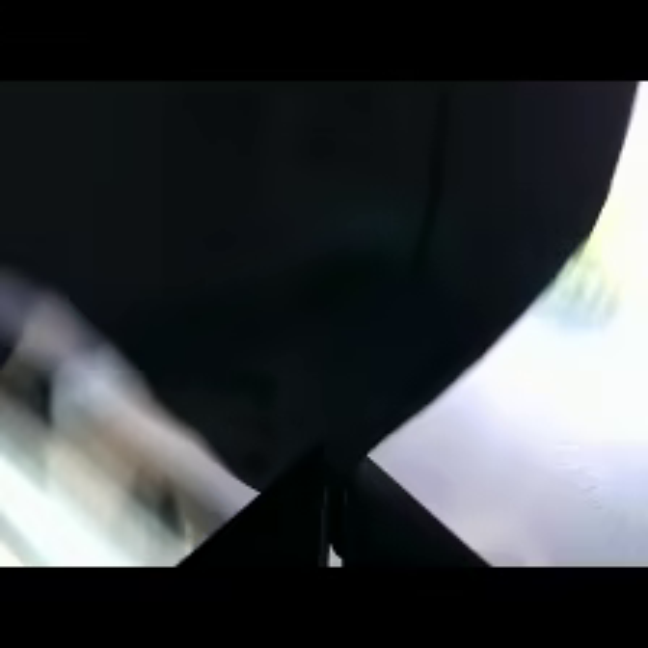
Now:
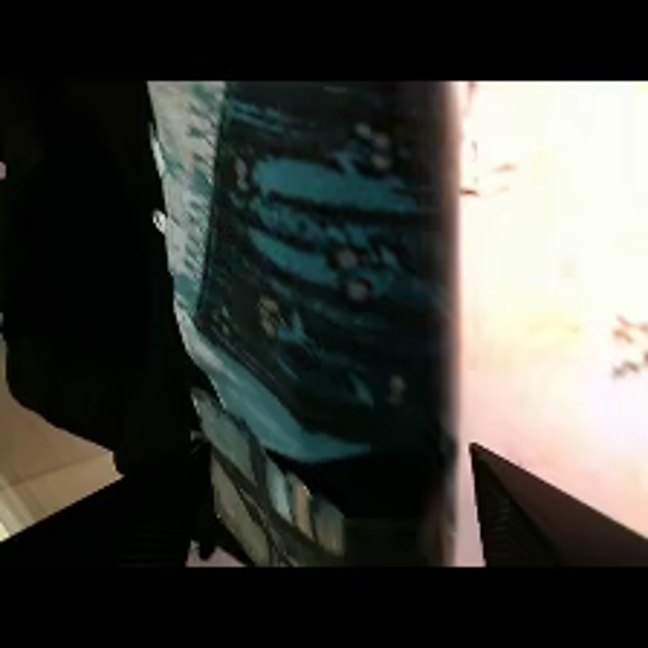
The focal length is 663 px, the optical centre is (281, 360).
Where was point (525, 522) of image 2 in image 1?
on the gripper
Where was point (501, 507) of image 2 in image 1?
on the gripper
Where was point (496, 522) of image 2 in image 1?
on the gripper
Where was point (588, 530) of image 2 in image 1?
on the gripper
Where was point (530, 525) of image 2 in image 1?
on the gripper
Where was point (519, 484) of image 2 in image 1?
on the gripper
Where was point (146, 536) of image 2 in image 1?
on the gripper
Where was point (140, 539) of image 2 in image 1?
on the gripper
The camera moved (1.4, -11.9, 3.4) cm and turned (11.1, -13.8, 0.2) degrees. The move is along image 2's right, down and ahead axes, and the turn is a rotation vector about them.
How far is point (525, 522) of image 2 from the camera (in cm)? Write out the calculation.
In image 1: it moves with the camera, so can't triangulate
Depth ≈ 12.9 cm
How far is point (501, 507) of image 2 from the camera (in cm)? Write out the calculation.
In image 1: it moves with the camera, so can't triangulate
Depth ≈ 14.1 cm
